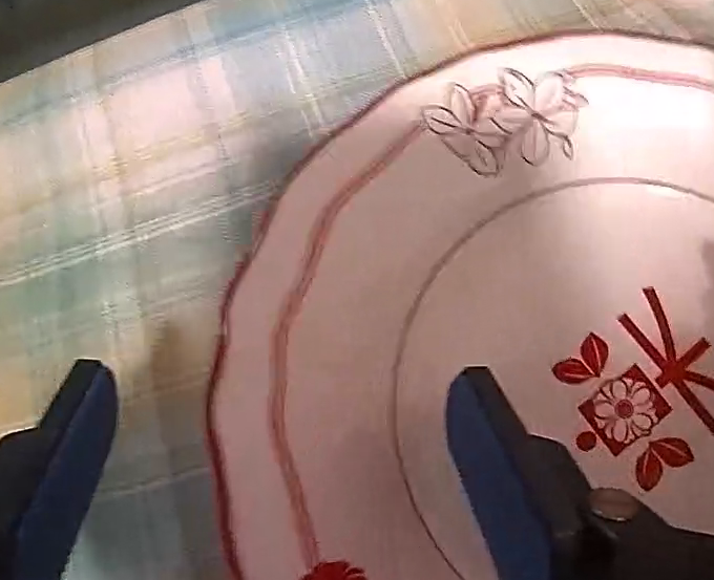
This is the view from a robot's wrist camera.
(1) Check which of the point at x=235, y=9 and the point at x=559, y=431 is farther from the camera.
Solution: The point at x=235, y=9
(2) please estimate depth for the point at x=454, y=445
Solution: 0.114 metres
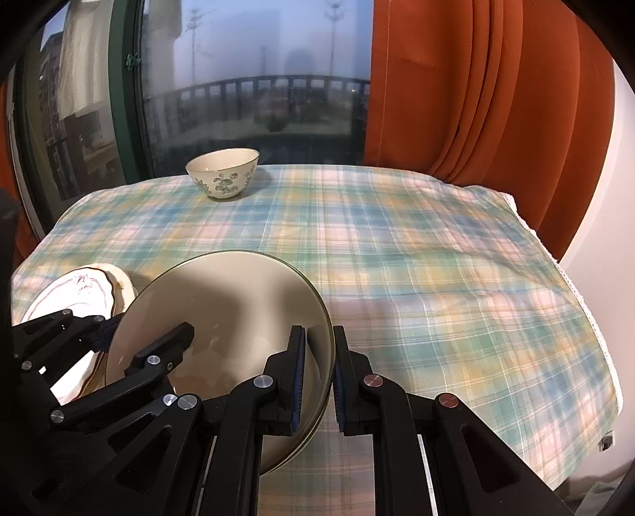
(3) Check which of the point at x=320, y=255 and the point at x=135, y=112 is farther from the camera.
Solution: The point at x=135, y=112
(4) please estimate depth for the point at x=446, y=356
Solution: 0.191 metres
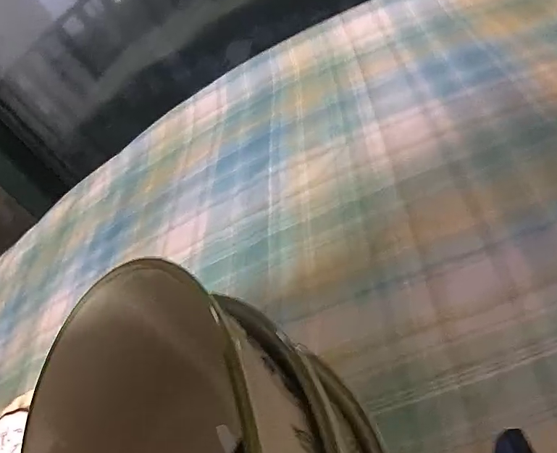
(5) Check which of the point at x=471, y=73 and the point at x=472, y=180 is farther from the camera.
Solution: The point at x=471, y=73
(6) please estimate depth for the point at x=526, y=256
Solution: 0.168 metres
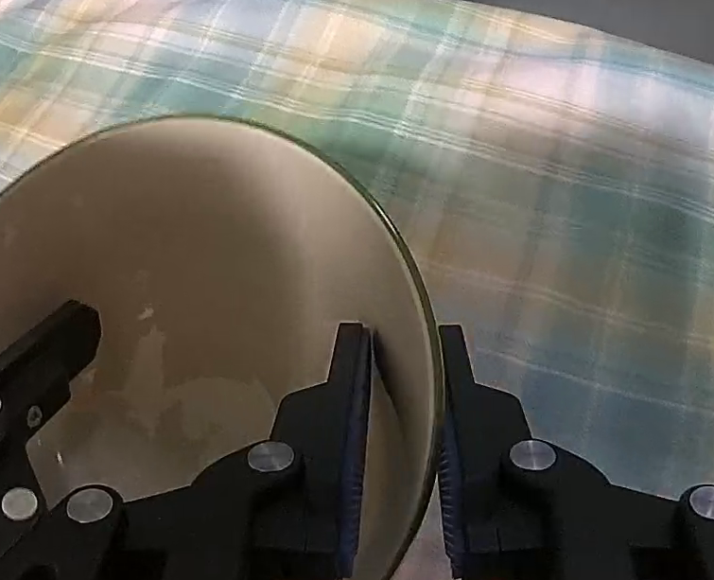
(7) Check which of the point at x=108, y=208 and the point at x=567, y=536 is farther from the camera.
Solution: The point at x=108, y=208
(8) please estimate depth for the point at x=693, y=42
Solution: 0.389 metres
